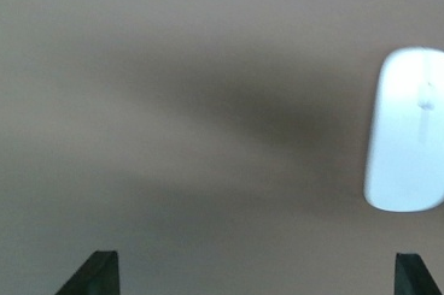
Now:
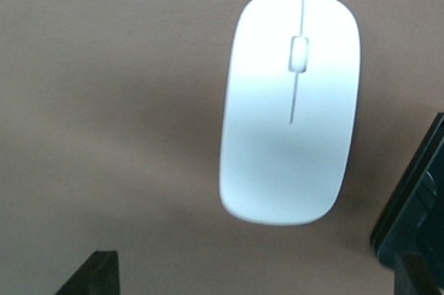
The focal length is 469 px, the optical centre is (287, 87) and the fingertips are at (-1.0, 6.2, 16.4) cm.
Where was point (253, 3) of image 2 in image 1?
[391, 60]
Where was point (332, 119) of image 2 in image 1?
out of view
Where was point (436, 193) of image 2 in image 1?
out of view
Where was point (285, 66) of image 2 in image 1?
[416, 104]
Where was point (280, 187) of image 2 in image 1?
[410, 186]
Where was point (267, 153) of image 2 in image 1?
[402, 164]
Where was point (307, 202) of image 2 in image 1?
[428, 196]
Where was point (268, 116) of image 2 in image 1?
[403, 138]
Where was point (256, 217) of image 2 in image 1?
[391, 207]
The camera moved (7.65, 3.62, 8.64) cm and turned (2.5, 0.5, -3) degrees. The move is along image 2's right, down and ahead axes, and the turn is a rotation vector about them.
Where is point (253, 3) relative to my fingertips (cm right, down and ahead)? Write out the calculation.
Same point in image 1: (391, 60)
Lens distortion: small
Corrected for the turn = (391, 60) rotated by (-2.5, -0.5, 3) degrees = (387, 86)
Shift in x = 387 - 253 = 134 px
Pixels from centre = 387 - 287 = 100 px
Depth = (focal length × move right - pixels from centre × move ahead) / shift = (469 × 7.65 - 100 × 8.64) / 134 = (3587.85 - 864) / 134 = 2723.85 / 134 = 20.3 cm
Right of the camera = (x - centre x) × depth / focal length = (253 - 287) × 20.3 / 469 = -1.5 cm
Down from the camera = (y - centre y) × depth / focal length = (3 - 87) × 20.3 / 469 = -3.6 cm
Offset = (right, down, depth) - fingertips = (-1.5, -3.6, 20.3) - (-1.0, 6.2, 16.4) = (-0.5, -9.8, 3.9) cm
Would closing now pinch that exact spot? no
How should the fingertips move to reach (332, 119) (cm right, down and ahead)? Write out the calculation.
Same point in image 1: out of view, so can't triangulate
Estimated depth ≈ 20.9 cm
Right of the camera = (x - centre x) × depth / focal length = (332 - 287) × 20.9 / 469 = 2.0 cm
Down from the camera = (y - centre y) × depth / focal length = (119 - 87) × 20.9 / 469 = 1.4 cm
Offset = (right, down, depth) - fingertips = (2.0, 1.4, 20.9) - (-1.0, 6.2, 16.4) = (3.0, -4.8, 4.5) cm
Would closing now pinch that exact spot? no
